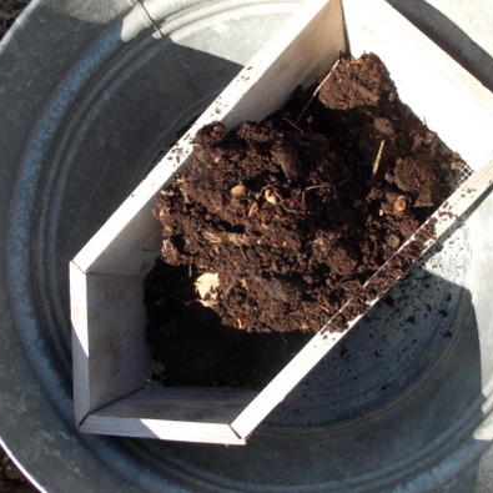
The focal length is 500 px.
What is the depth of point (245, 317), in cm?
44.8
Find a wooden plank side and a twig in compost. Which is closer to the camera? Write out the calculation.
Wooden plank side: pixel (372, 283), depth: about 39.9 cm
Twig in compost: pixel (317, 90), depth: about 44.9 cm
Depths: 39.9 < 44.9
Closer to the camera: wooden plank side
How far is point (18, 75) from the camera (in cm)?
40.3
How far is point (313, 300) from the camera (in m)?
0.422
